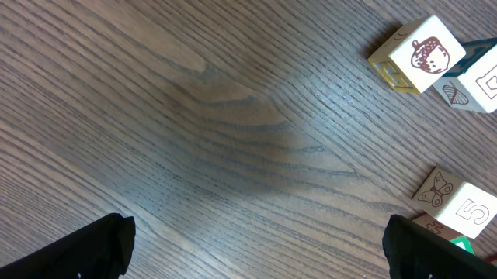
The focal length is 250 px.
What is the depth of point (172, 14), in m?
0.17
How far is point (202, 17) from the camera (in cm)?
16.5
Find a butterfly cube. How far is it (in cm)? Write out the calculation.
Pixel: (460, 204)
Edges: (444, 224), (467, 182)
Apparent size = √((467 - 444)² + (224 - 182)²) = 48 px
Real size ≈ 3.0 cm
Depth = focal length · real size / apparent size = 250 · 3.0 / 48 = 15.6 cm
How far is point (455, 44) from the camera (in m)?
0.14
